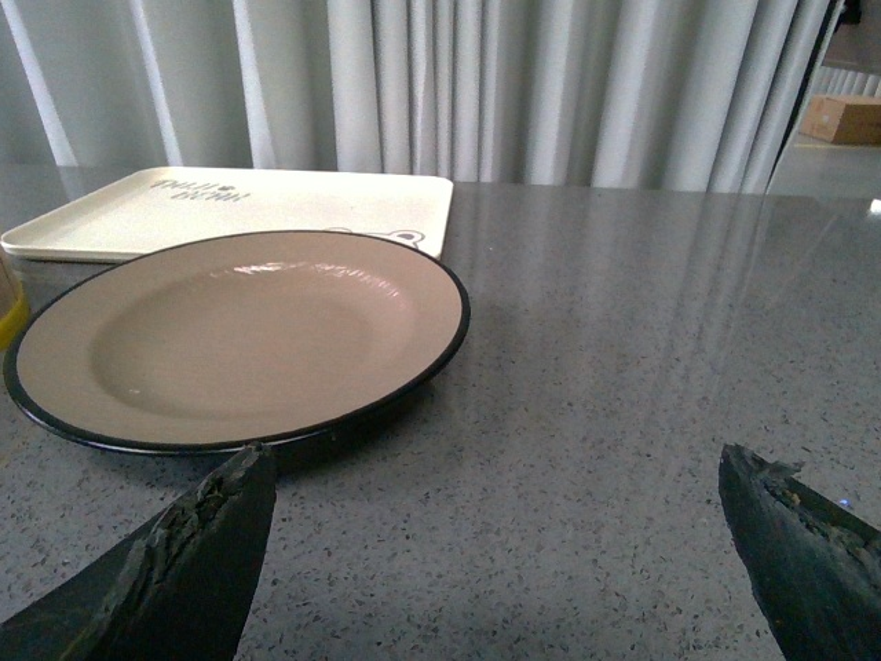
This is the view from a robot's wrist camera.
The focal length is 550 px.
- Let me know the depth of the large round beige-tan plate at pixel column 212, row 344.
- around 31.3 centimetres
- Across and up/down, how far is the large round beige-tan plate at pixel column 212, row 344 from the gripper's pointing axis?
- left by 13.9 centimetres, then down by 9.1 centimetres
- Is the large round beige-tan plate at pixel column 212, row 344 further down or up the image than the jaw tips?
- up
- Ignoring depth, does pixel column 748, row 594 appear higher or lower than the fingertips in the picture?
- lower
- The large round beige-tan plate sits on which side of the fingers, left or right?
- left
